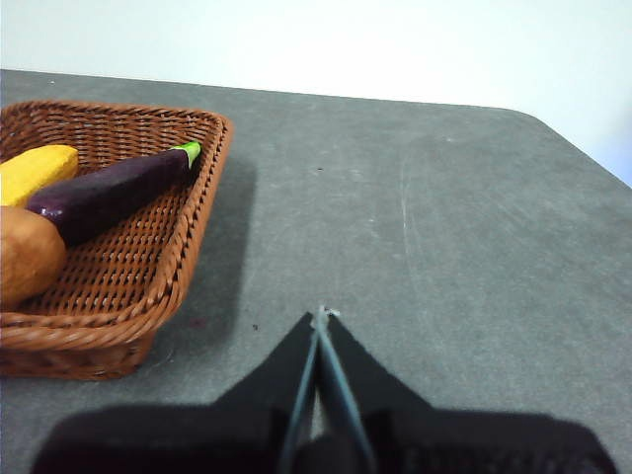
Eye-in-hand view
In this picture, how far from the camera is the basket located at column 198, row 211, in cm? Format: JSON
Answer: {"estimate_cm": 28.9}
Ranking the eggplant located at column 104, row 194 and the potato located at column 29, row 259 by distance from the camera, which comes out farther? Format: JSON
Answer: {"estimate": "eggplant"}
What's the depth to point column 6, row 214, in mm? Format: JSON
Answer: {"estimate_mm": 239}
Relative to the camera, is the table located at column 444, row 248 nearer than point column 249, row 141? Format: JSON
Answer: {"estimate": true}
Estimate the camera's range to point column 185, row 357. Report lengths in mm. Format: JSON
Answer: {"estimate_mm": 258}
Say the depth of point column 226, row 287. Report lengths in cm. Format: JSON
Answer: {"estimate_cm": 31.0}
